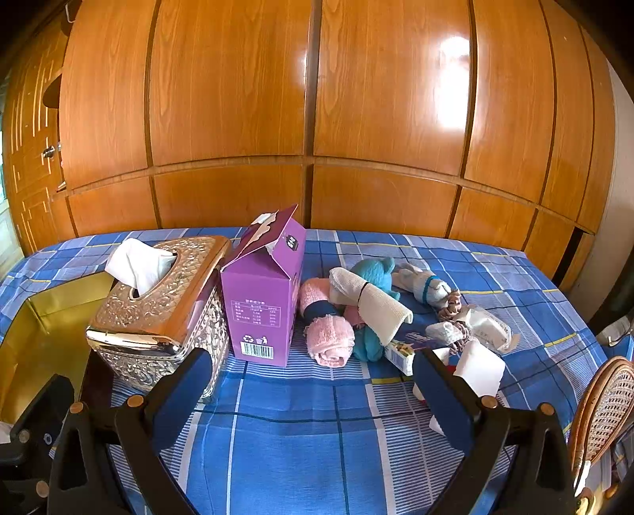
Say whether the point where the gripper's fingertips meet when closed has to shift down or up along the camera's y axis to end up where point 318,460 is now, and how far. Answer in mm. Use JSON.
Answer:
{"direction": "down", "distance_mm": 122}

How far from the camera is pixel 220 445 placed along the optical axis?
0.548 feet

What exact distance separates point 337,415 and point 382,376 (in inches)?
2.79

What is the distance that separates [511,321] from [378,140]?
44.0 cm

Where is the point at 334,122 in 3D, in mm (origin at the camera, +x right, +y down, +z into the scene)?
(46, -318, 430)

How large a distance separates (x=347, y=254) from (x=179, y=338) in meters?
0.337

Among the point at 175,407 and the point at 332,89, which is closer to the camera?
the point at 175,407

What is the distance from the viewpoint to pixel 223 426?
0.184 meters

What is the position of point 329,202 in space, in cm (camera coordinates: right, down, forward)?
(3.9, -16.7, 53.1)

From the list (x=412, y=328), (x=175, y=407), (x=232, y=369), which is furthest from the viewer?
(x=412, y=328)

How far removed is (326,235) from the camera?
1.630ft

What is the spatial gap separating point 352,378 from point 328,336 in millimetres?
54

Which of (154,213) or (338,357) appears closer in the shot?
(338,357)

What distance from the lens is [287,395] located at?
0.223 m

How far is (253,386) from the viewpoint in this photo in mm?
227

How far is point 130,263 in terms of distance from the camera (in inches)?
6.98

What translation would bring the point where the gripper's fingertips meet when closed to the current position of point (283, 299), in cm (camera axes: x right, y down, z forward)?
(-2.4, -1.8, 7.3)

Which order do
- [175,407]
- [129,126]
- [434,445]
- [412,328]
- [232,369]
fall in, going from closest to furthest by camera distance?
1. [175,407]
2. [434,445]
3. [232,369]
4. [412,328]
5. [129,126]

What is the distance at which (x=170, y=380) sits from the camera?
0.077m

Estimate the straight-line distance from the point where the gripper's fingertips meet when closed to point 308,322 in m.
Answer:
0.156

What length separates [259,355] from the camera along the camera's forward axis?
0.245 m

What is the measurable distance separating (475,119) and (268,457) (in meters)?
0.714

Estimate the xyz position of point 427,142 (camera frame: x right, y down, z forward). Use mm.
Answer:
(261, -301, 444)

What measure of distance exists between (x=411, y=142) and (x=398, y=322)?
1.395 ft

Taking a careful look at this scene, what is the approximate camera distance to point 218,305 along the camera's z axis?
22.1 centimetres

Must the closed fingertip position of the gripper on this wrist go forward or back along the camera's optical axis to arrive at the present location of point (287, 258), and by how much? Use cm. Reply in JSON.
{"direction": "forward", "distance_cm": 7.5}

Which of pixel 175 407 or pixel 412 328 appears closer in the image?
pixel 175 407
